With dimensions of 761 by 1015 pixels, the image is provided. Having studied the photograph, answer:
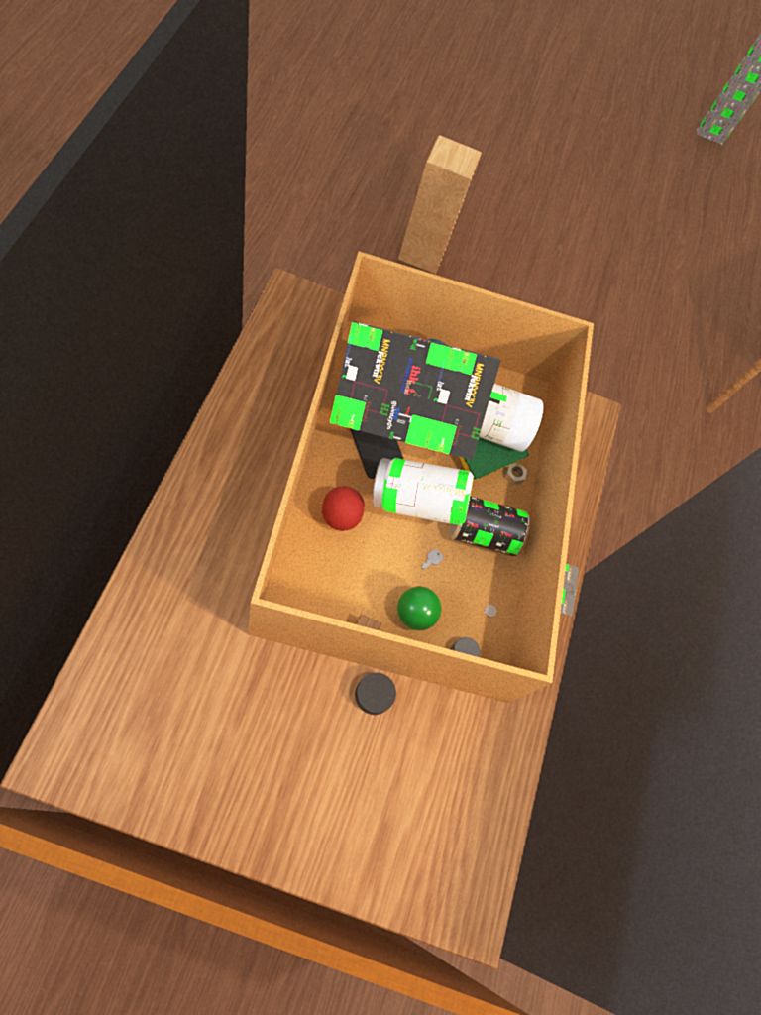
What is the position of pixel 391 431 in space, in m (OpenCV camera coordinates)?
(0.017, -0.114, 1.107)

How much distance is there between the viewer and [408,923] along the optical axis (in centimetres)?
96.3

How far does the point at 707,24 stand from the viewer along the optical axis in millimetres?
3378

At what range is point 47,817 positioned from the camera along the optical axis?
1127 mm

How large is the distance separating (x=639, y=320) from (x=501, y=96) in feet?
3.656

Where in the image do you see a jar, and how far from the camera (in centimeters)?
[422, 491], 106.5 centimeters

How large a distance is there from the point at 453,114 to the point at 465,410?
2211 mm

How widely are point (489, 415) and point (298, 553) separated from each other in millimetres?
363

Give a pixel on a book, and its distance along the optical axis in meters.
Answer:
(414, 390), 1.087 meters

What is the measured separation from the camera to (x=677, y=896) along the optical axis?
1100 mm

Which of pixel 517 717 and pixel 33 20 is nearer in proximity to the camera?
pixel 517 717

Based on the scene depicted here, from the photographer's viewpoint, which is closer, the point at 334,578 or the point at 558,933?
the point at 334,578

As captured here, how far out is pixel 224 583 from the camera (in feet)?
3.595

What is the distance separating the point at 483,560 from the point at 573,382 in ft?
1.071

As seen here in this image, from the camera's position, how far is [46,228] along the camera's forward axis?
0.683 m

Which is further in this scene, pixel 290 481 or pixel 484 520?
pixel 484 520

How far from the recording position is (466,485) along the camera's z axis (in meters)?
1.060

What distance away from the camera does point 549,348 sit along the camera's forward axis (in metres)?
1.270

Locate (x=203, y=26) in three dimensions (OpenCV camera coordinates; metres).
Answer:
(-0.203, -0.551, 0.842)
